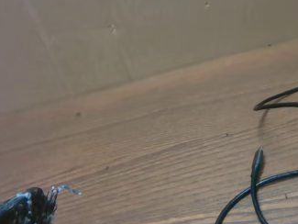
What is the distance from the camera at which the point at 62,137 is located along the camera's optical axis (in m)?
0.557

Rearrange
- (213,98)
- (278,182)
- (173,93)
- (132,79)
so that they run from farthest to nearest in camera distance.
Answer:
(132,79)
(173,93)
(213,98)
(278,182)

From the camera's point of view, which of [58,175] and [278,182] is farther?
[58,175]

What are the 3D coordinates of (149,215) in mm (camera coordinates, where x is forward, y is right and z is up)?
(328, 3, -110)

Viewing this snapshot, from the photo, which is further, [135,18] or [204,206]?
[135,18]

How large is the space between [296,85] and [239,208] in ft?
0.769

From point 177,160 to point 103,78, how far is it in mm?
344

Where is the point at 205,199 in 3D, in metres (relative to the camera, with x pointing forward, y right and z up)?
(0.316, 0.060, -0.093)

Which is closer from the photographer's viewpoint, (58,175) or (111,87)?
(58,175)

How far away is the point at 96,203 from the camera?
377mm

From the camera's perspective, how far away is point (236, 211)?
28.8 centimetres

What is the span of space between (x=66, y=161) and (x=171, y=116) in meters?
0.173

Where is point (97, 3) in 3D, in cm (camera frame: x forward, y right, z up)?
(58.8, -9.6, 21.0)

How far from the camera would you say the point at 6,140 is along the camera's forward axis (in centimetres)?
62.8

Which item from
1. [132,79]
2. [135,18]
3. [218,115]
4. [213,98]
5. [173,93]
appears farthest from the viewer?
[132,79]

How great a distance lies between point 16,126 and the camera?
671 millimetres

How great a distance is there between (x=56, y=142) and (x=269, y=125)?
357 mm

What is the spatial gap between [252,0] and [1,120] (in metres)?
0.599

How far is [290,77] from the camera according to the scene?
45.0 centimetres

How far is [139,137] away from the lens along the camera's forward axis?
0.466m

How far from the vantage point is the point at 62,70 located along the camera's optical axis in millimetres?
677

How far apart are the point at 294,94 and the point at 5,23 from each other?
1.859 ft

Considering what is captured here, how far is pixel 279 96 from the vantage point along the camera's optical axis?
41.6cm
